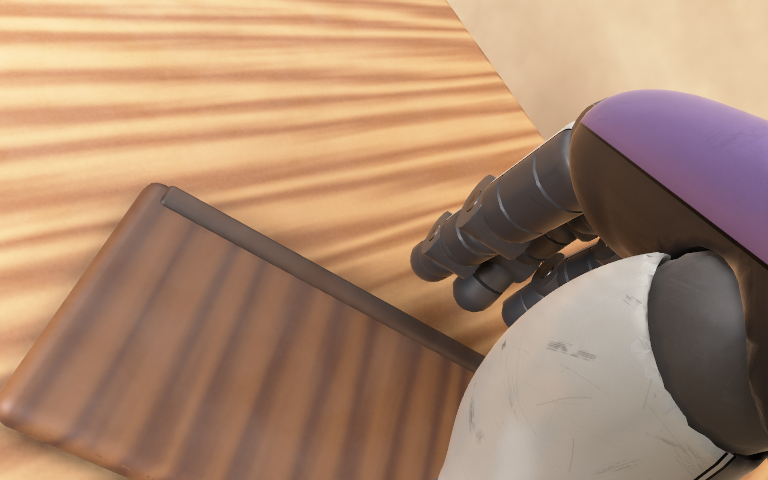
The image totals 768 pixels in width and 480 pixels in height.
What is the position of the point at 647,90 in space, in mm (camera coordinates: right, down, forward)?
(76, -43, 190)

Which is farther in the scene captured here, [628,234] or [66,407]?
[66,407]

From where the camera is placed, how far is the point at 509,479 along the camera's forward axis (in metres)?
0.14

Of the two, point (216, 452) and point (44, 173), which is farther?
point (44, 173)

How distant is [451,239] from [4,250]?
0.639ft

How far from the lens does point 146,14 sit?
393mm

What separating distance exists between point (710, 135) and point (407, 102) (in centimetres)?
34.9

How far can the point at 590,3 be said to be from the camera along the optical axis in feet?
5.54

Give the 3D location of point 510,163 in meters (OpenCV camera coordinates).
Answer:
(0.098, -0.059, 0.506)

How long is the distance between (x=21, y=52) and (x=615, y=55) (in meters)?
1.59

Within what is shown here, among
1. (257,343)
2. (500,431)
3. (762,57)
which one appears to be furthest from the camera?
(762,57)

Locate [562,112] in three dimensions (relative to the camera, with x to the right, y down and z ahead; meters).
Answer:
(0.496, -0.355, 1.818)

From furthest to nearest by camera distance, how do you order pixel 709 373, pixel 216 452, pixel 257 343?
pixel 257 343, pixel 216 452, pixel 709 373

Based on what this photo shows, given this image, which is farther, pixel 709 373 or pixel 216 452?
pixel 216 452

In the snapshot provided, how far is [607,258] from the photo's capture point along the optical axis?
29.4 centimetres

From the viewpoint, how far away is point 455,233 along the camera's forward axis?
0.974 feet

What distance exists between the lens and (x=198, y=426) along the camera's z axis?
265 millimetres

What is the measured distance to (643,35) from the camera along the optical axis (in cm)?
161.1

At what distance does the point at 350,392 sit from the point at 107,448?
109 millimetres

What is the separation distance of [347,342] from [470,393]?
0.582 ft

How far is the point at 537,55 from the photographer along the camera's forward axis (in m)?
1.83

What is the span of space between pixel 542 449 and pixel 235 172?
27.4 centimetres

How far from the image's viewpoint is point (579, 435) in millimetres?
125
